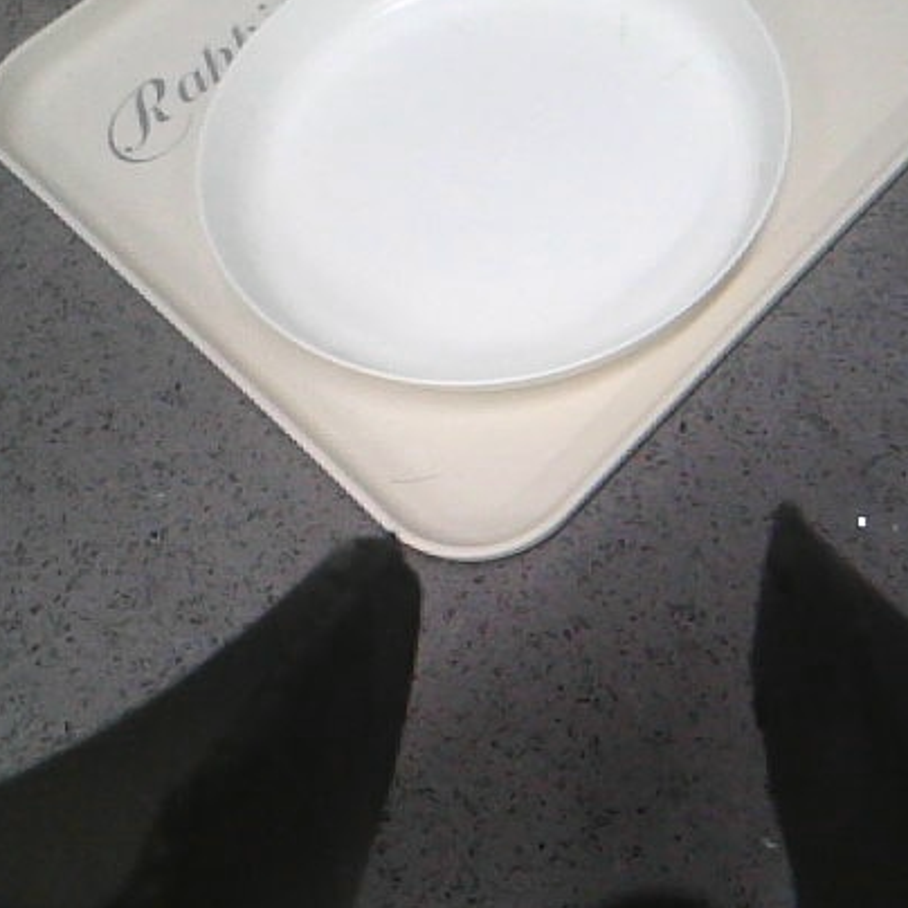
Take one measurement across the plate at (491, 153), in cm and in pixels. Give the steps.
Physical size ≈ 18.4 cm
Edge pixels: (201, 151), (787, 151)
Size in pixels = 787 − 201 = 586 px
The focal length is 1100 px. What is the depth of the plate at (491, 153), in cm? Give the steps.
Distance from the camera = focal length × physical size / size in pixels = 1100 × 18.4 / 586 = 34.5 cm
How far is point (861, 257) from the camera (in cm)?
32.9
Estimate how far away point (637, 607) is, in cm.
28.6
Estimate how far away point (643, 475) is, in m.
0.30
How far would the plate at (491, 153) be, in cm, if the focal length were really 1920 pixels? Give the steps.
Distance from the camera = focal length × physical size / size in pixels = 1920 × 18.4 / 586 = 60.3 cm
